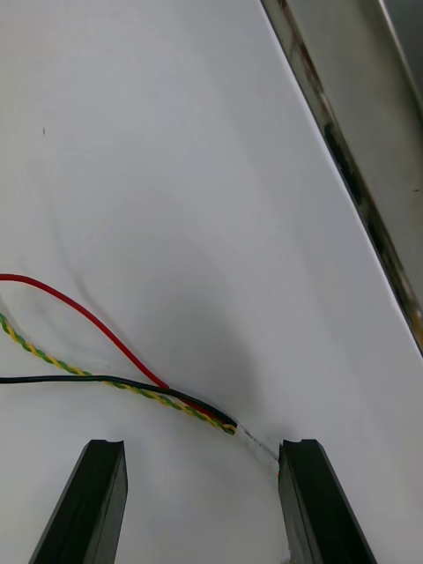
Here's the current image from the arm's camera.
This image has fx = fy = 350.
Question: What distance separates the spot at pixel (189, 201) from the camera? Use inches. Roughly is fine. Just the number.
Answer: 4

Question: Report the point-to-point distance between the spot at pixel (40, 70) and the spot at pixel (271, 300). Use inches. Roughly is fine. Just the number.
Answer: 4

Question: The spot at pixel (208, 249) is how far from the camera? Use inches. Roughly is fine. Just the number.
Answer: 5

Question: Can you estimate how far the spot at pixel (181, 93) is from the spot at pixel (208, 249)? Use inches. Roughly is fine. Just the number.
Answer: 2

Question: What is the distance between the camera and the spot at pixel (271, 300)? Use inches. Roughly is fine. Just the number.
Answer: 5

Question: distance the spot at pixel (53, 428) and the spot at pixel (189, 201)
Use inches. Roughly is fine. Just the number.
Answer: 4

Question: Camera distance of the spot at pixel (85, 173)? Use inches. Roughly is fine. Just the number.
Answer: 4

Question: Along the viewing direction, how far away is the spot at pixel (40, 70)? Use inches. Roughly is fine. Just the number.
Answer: 4

